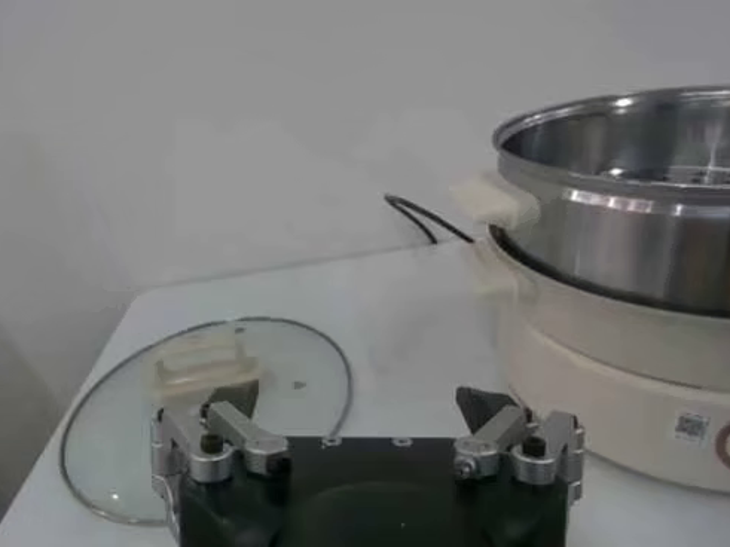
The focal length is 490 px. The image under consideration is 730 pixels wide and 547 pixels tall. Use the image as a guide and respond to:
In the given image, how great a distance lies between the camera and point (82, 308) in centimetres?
72.4

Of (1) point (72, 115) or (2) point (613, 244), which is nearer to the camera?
(2) point (613, 244)

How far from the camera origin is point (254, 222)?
70.0cm

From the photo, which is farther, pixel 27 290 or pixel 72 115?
pixel 27 290

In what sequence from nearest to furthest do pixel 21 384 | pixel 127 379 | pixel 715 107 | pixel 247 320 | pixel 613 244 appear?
pixel 613 244
pixel 715 107
pixel 127 379
pixel 247 320
pixel 21 384

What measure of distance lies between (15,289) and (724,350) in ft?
2.74

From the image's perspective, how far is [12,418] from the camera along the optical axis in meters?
0.80

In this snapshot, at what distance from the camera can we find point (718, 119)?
46.1 centimetres

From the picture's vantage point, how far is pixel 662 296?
0.29 meters

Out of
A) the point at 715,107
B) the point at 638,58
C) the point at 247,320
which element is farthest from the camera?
the point at 638,58

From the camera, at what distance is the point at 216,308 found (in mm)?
649

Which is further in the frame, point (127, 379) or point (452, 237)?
point (452, 237)

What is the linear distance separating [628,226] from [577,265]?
0.136 ft

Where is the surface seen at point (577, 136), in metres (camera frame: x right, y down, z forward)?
(0.199, -0.129, 0.471)

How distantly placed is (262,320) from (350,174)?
0.24 metres

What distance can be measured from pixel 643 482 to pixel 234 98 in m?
0.59

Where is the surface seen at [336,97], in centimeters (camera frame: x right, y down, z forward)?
(-3.8, -23.0, 63.8)

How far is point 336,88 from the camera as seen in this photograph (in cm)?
63.3

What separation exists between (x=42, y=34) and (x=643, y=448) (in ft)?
2.42

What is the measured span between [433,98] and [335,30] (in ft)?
0.50

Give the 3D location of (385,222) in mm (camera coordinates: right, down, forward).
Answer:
(29, -75, 725)

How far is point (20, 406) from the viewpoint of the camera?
0.79 meters

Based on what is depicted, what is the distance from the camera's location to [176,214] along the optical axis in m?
0.68
